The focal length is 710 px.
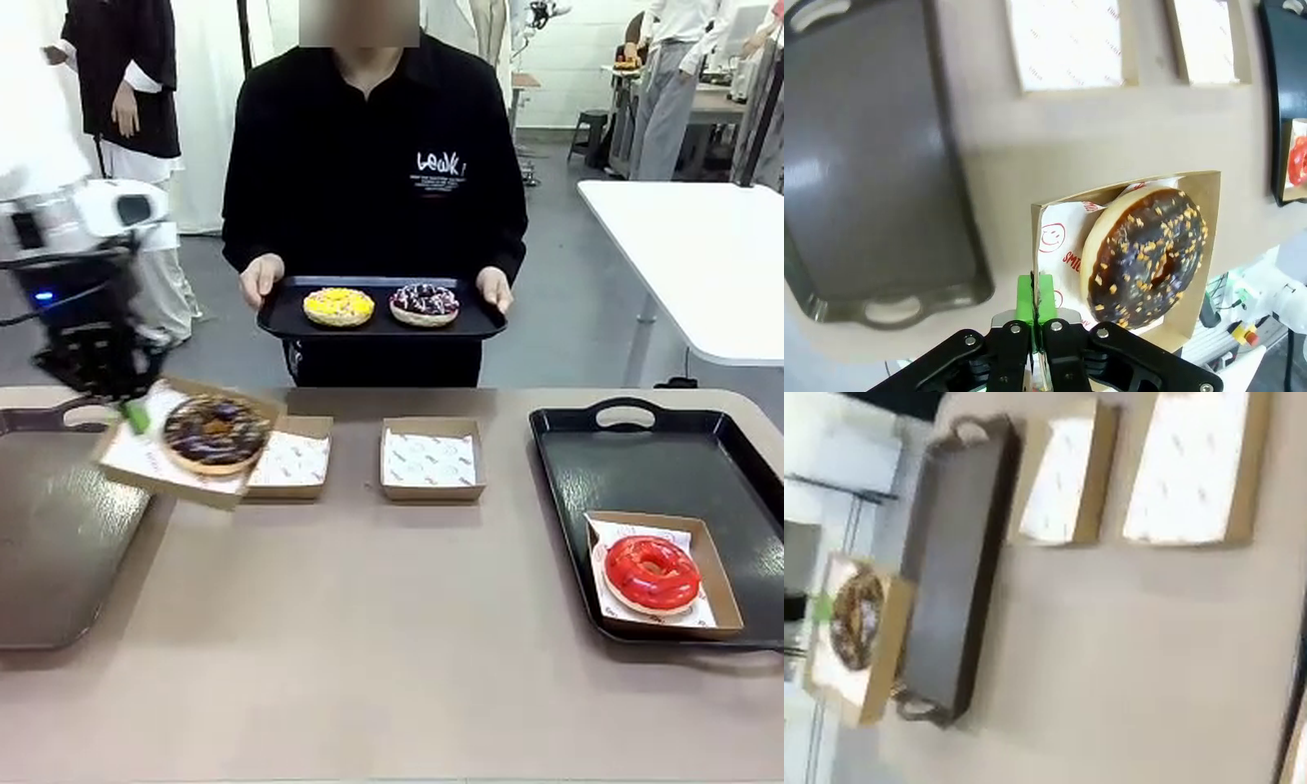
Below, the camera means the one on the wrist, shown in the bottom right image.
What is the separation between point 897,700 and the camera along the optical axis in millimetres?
996

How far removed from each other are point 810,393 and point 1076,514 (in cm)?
366.3

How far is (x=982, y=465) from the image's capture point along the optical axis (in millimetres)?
896

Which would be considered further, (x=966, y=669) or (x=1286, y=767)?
(x=966, y=669)

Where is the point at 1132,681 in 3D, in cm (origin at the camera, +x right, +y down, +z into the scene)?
(7.1, 7.6, 58.1)

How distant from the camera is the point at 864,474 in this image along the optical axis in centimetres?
403.1

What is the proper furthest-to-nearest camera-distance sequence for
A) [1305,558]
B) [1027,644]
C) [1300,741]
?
1. [1027,644]
2. [1305,558]
3. [1300,741]

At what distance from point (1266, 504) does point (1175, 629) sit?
123mm

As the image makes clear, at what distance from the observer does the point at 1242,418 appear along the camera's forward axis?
499 mm

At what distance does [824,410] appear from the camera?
12.832 feet

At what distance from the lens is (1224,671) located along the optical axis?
49.3 centimetres

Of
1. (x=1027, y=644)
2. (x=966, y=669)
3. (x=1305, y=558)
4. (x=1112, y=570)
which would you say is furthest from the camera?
(x=966, y=669)

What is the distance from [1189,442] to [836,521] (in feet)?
12.02

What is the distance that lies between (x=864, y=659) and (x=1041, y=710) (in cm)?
18.4

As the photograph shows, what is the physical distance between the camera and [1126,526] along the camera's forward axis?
1.939 feet

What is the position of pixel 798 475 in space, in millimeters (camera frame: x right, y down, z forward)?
(-1393, -648, 3866)

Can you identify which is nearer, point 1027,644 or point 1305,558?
point 1305,558

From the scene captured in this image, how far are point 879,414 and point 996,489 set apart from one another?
3.49 m

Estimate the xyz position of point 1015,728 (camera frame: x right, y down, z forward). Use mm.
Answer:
(-31, 143, 726)

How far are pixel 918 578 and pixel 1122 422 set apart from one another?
46.6cm

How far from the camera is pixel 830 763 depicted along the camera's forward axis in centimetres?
403.1

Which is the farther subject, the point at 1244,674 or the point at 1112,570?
the point at 1112,570

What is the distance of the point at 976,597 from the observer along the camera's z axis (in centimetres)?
82.3
